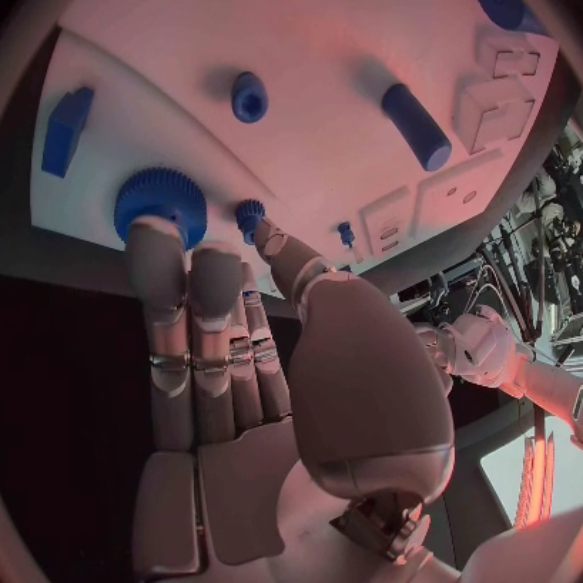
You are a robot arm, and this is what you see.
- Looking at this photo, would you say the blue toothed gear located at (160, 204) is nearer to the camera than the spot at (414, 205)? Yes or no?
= yes
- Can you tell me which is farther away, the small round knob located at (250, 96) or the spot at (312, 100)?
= spot at (312, 100)
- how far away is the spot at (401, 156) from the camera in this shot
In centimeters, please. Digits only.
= 13
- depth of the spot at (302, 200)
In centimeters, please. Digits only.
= 14
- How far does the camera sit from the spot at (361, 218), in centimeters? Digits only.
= 19
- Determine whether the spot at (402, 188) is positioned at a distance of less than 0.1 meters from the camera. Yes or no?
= no
